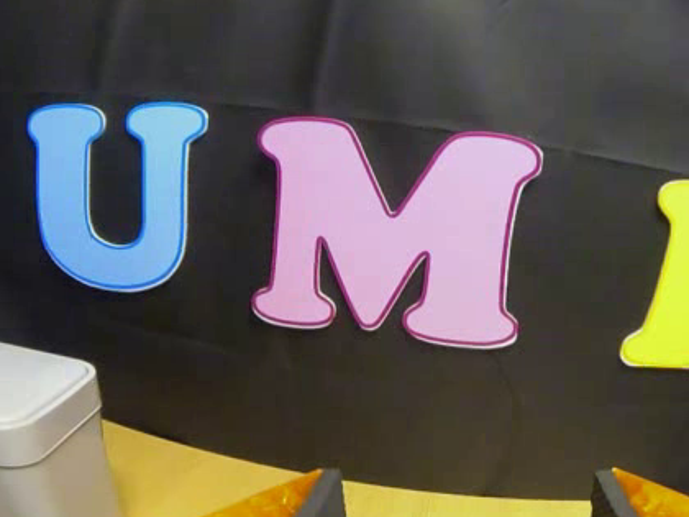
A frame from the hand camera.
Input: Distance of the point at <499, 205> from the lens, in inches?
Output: 24.3 inches
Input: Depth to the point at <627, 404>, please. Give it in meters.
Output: 0.654 meters
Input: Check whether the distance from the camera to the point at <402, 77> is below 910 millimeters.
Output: Yes
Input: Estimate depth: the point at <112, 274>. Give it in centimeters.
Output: 76.5 centimeters
